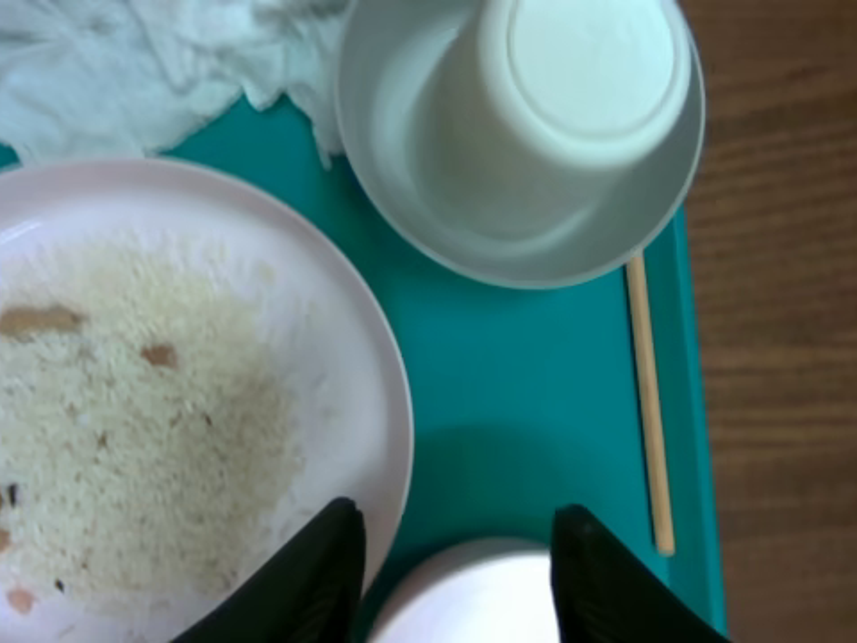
Going from the teal tray seen at column 516, row 356 to the small white plate seen at column 36, row 206, what are the camera-frame left/right, up/down and forward/back distances? Report lengths in meters. Count left and down and forward as positive. Return JSON. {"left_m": 0.157, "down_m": -0.050, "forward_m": -0.044}
Is the thin wooden stick seen at column 663, row 543 to the left or right of the small white plate seen at column 36, row 206 in the image? Return JSON. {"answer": "right"}
Up or down in the image: which way must the small white plate seen at column 36, row 206 move to reach the thin wooden stick seen at column 663, row 543? Return JSON. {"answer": "down"}
